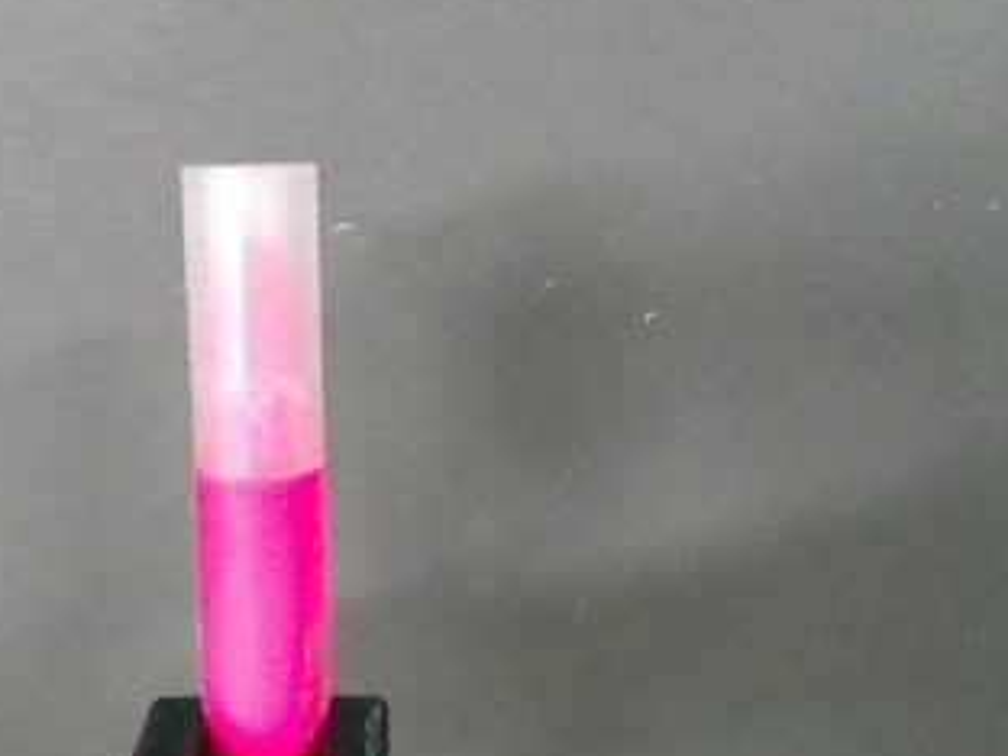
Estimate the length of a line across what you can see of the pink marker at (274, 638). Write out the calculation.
Actual span ≈ 1.5 cm
Opposite edges: (199, 641), (328, 637)
Span in pixels = sqrt((328 - 199)^2 + (641 - 637)^2) = 129 px
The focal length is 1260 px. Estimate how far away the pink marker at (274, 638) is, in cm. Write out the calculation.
Depth = focal length * actual span / span in pixels = 1260 * 1.5 / 129 = 14.7 cm
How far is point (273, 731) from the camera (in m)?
0.143
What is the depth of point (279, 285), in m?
0.136
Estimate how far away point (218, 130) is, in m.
0.215
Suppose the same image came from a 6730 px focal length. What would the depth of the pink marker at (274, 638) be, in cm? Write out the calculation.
Depth = focal length * actual span / span in pixels = 6730 * 1.5 / 129 = 78.3 cm
